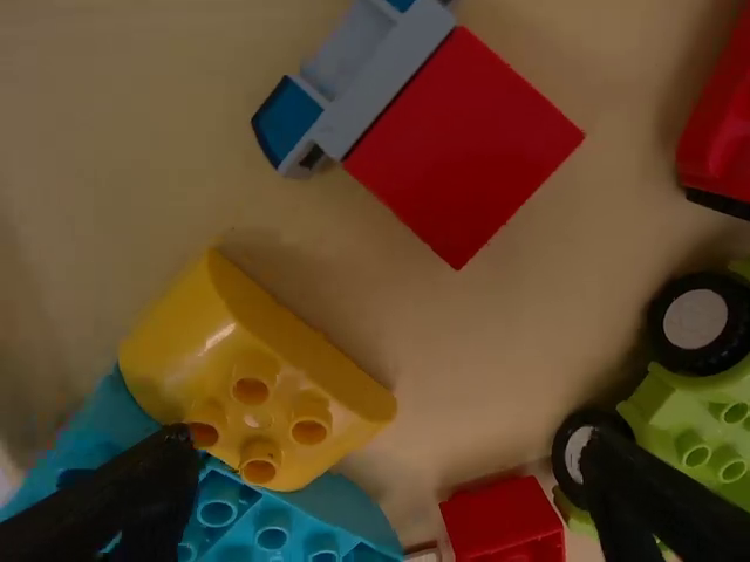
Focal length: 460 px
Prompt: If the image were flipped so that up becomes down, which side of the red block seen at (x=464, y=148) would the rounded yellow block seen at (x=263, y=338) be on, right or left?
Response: left

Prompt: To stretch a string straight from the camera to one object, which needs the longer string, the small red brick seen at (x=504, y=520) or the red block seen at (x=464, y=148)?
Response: the small red brick

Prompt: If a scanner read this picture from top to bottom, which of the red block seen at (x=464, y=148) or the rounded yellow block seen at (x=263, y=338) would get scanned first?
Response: the red block

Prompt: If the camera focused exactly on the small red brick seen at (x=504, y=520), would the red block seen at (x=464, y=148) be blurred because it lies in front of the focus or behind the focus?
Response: in front of the focus

